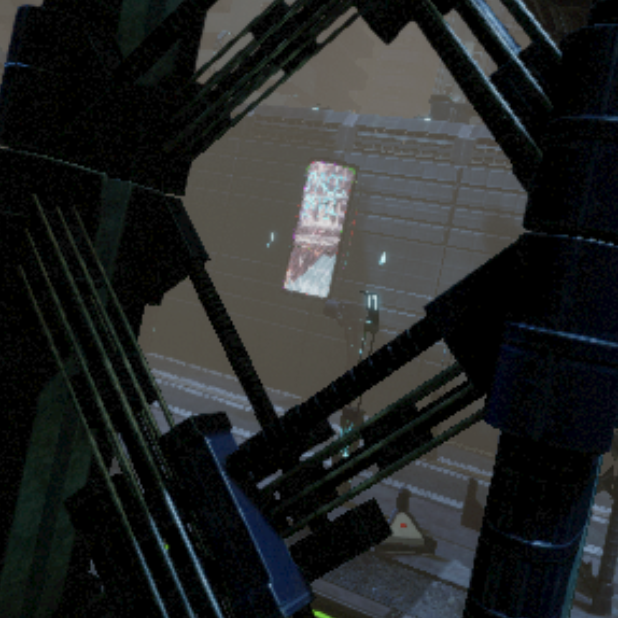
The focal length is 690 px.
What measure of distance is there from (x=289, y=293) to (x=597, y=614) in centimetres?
2060

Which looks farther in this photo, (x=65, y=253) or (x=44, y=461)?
(x=44, y=461)

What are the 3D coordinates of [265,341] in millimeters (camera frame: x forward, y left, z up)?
(34579, 1976, -1533)

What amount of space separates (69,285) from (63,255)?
6.7 inches

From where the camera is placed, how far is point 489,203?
2929cm

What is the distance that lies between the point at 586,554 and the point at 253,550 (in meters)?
18.1

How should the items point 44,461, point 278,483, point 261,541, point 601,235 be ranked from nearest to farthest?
point 601,235 < point 261,541 < point 278,483 < point 44,461

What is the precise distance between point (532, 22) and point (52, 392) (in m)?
2.83

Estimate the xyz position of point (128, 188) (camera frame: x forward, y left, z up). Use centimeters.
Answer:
(377, 95, 65)

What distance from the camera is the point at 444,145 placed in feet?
102

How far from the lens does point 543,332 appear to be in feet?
6.72

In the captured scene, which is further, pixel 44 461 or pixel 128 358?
pixel 44 461

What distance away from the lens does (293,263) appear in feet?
112

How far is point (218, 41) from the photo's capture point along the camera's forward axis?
40638 millimetres

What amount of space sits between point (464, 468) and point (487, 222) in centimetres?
1066

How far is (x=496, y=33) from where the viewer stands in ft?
7.38

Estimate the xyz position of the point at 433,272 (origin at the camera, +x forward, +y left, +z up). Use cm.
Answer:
(3058, -573, 170)

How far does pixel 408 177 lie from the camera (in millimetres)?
31264

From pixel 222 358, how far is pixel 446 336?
33.8 metres

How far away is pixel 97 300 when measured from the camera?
3.18m

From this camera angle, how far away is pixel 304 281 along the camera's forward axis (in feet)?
110

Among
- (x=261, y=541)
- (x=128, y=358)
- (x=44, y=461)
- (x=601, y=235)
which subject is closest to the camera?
(x=601, y=235)

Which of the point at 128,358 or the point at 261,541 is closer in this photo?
the point at 261,541
